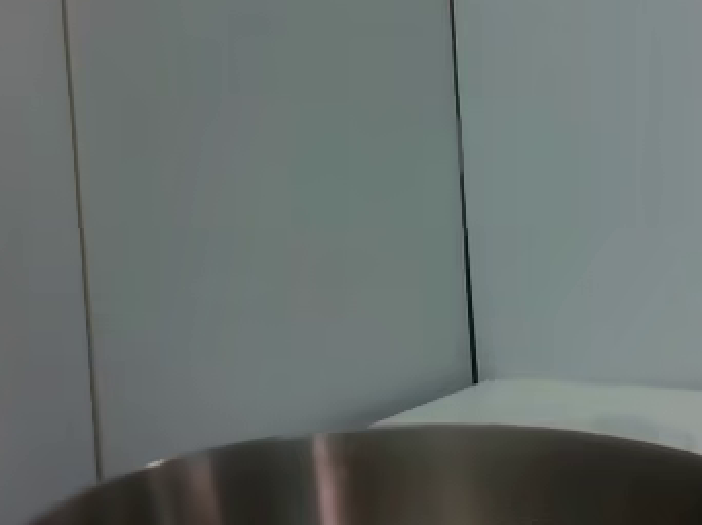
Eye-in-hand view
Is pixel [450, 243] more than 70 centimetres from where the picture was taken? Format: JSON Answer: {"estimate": true}
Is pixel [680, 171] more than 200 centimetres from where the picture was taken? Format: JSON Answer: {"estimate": false}
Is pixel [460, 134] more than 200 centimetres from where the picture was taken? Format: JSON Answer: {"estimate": false}
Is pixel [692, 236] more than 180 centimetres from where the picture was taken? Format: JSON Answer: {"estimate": false}
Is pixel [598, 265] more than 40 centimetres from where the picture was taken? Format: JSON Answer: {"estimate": true}
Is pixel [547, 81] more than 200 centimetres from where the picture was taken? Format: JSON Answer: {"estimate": false}
